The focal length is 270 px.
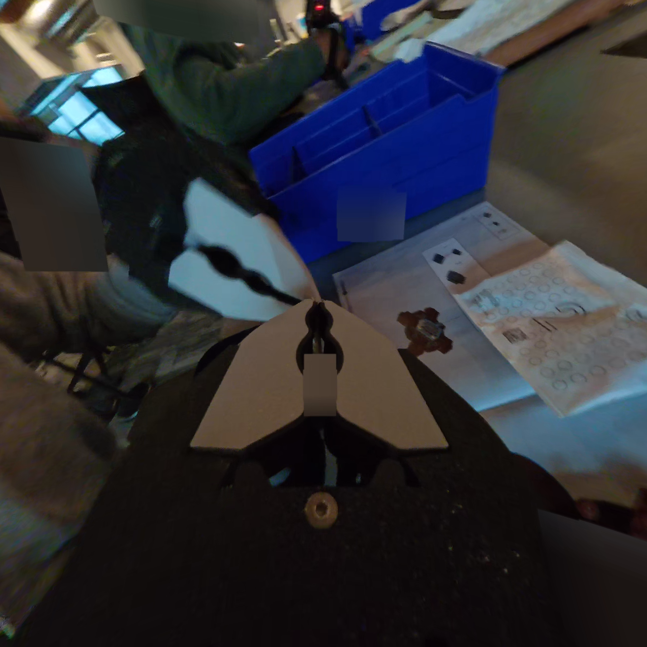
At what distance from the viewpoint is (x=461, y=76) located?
0.281 metres

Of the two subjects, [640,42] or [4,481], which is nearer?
[4,481]

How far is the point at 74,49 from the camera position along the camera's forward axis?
474.1cm

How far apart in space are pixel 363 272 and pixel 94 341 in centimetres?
37.0

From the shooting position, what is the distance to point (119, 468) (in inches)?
2.37

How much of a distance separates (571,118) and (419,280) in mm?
266

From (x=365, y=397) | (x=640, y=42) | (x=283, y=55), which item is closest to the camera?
(x=365, y=397)

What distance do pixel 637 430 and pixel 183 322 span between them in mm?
2107

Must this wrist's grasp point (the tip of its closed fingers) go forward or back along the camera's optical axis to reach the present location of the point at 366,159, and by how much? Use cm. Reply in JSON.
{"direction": "forward", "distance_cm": 11.5}

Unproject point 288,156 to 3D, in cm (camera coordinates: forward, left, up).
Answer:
(43.4, 5.6, 26.7)

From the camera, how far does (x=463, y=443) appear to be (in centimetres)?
6.5

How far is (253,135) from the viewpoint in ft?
2.378

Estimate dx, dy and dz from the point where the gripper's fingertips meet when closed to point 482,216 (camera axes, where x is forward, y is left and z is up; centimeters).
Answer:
(12.8, -16.0, 9.7)

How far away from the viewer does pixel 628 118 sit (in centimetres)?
26.3

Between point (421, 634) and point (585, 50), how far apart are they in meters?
0.640

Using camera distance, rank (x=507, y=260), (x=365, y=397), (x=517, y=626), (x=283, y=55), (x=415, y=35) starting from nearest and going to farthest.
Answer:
(x=517, y=626)
(x=365, y=397)
(x=507, y=260)
(x=283, y=55)
(x=415, y=35)

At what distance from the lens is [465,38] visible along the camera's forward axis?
0.502 meters

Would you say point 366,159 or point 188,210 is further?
point 366,159

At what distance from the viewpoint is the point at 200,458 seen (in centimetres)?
6.2

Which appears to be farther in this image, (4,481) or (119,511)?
(4,481)

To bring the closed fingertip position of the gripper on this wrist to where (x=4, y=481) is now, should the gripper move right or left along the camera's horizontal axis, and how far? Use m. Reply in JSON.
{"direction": "left", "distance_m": 0.196}

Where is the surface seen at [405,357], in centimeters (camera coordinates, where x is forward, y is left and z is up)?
(9.0, -2.7, -1.1)

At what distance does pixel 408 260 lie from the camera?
281 mm

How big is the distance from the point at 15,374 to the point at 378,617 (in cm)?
32.7

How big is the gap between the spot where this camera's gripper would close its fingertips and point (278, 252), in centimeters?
3.4

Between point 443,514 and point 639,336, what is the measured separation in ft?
0.572

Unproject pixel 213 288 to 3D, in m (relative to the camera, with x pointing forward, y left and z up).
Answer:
(0.156, 0.063, 0.020)
